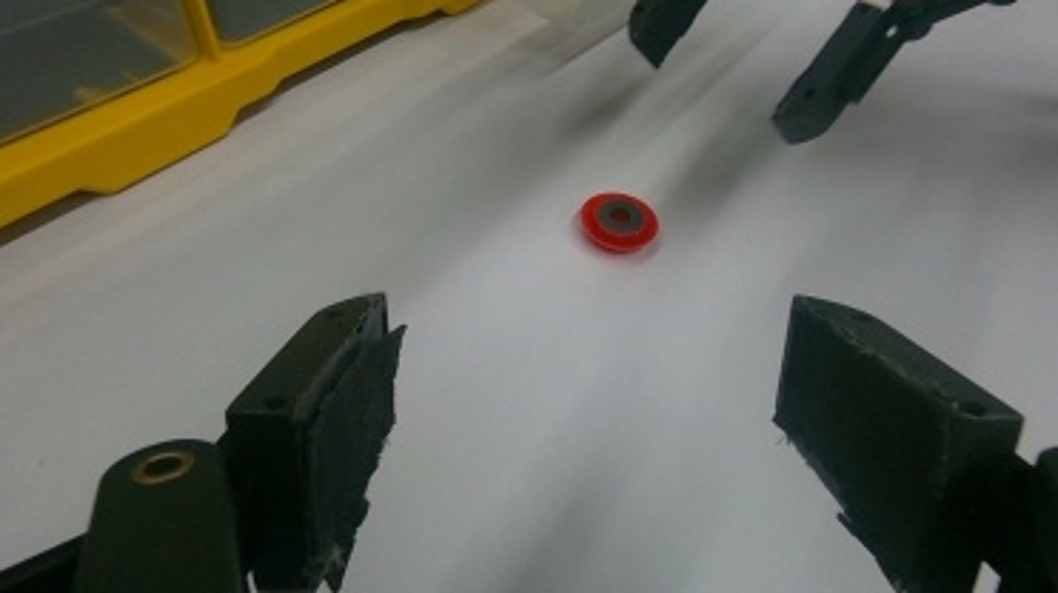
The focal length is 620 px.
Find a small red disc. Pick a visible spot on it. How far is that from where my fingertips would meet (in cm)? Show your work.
Where the fingertips would meet: at (586, 337), depth ≈ 11.4 cm
Small red disc: at (620, 220), depth ≈ 23.3 cm
Forward = object depth − fingertip depth = 23.3 − 11.4 = 11.9 cm
Right of the fingertips ≈ 2.3 cm
Down from the fingertips ≈ -3.6 cm
Distance = √(forward² + right² + down²) = √(11.9² + 2.3² + (-3.6)²) = 12.6 cm
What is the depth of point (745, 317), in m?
0.218
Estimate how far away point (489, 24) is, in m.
0.327
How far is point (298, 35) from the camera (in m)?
0.261
